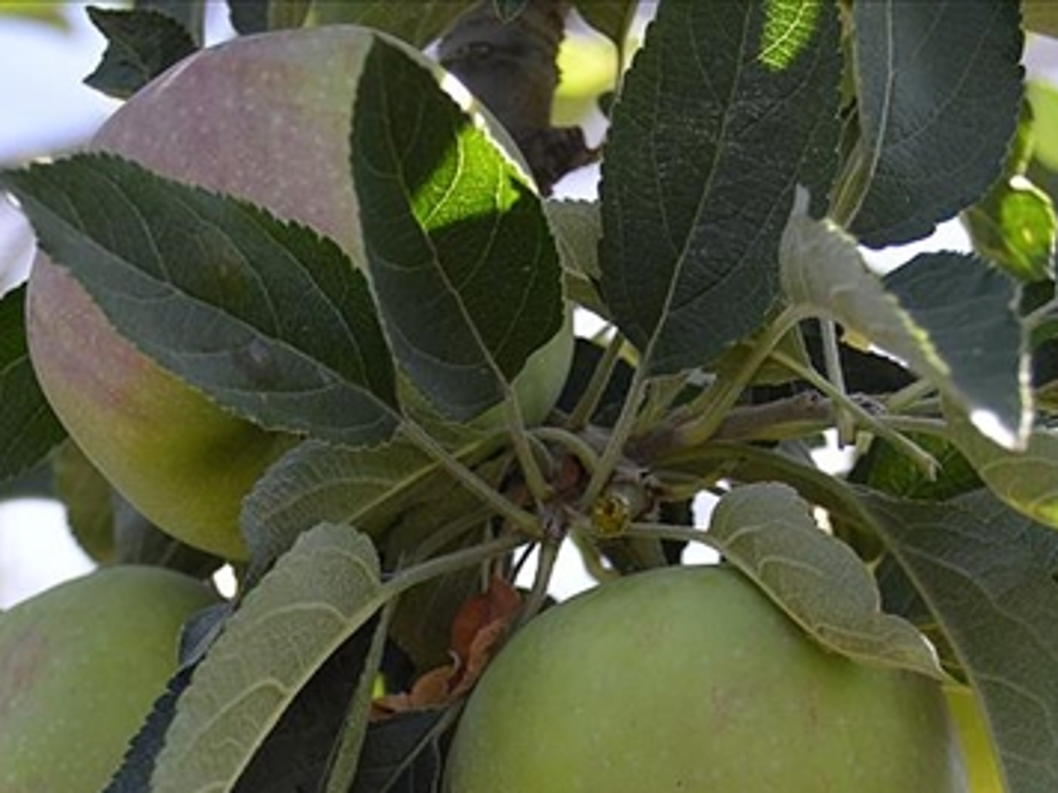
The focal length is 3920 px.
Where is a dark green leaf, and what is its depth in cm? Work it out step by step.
Position in the image: (218, 295)
Edge pixels: (4, 170), (399, 414)
Apparent size = √((399 − 4)² + (414 − 170)²) = 464 px
Actual size ≈ 6.6 cm
Depth = focal length × actual size / apparent size = 3920 × 6.6 / 464 = 55.8 cm
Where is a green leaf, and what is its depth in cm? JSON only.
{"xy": [227, 732], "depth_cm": 54.5}
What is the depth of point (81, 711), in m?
0.62
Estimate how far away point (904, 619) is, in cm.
56.0
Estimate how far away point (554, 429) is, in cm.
58.3
